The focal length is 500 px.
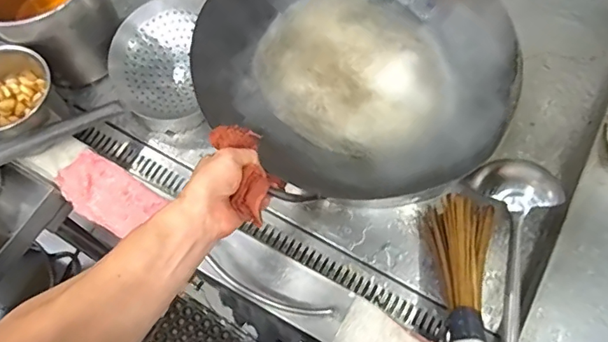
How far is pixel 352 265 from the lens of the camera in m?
0.819

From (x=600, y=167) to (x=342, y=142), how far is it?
16.94 inches

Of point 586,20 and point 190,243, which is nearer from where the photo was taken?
point 190,243

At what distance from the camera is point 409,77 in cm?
77.6

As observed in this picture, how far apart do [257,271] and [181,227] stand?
28.0 centimetres

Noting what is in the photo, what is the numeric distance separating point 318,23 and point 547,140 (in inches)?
18.27

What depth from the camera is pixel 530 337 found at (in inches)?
27.87

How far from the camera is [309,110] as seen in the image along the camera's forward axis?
0.745 m

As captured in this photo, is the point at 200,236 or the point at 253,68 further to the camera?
the point at 253,68

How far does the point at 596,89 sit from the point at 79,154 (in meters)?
0.927

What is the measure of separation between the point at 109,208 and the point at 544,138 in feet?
2.491

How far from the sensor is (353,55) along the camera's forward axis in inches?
31.05

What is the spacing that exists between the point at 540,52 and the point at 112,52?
0.801 meters

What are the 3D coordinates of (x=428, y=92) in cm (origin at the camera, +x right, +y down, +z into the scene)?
(18.9, -11.9, 76.9)

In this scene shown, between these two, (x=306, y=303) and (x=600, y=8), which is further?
(x=600, y=8)

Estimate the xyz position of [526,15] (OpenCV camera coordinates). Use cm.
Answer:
(43.5, -30.4, 99.4)

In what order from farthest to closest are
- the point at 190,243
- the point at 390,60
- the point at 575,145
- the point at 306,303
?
the point at 575,145
the point at 390,60
the point at 306,303
the point at 190,243

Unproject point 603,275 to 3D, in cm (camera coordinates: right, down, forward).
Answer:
(44.3, 15.6, 74.1)

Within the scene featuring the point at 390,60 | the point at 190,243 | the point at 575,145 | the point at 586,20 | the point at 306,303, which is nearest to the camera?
the point at 190,243

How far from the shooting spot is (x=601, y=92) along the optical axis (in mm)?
938

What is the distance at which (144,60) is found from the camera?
91.8 cm

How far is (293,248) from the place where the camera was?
832mm

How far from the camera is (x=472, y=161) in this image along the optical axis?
625mm
